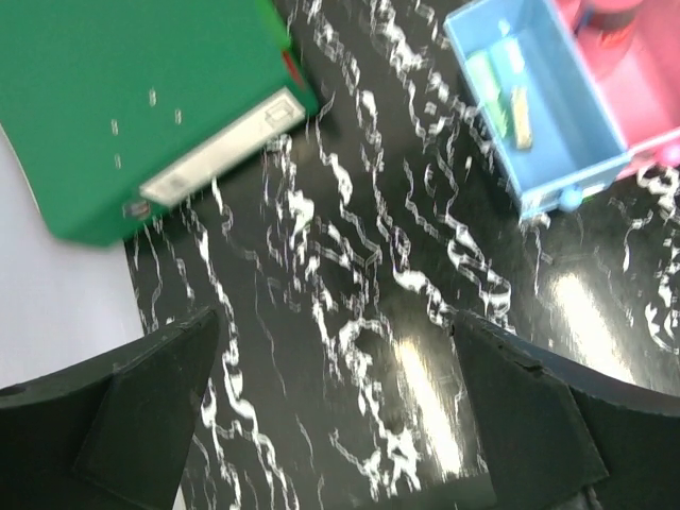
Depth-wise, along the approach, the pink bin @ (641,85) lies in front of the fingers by 25.5 cm.
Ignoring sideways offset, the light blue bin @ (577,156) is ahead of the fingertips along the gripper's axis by 21.6 cm.
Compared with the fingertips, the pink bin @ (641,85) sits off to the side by 25.3 cm right.
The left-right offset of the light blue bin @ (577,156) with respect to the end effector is 20.4 cm right.
